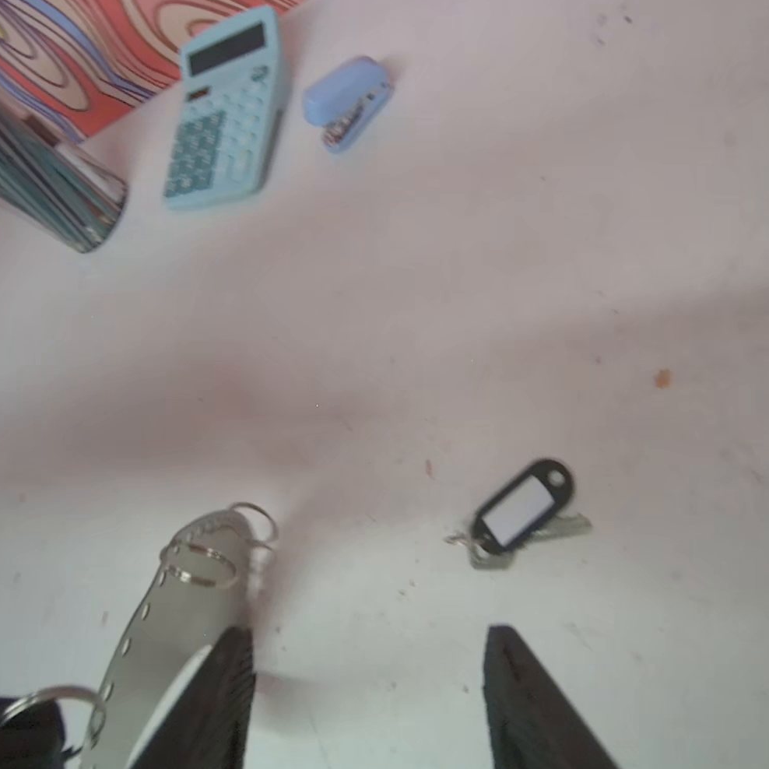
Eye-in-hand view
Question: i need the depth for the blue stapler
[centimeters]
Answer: 36.6

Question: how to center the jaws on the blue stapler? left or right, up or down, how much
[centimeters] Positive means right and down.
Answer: (-1.6, -7.7)

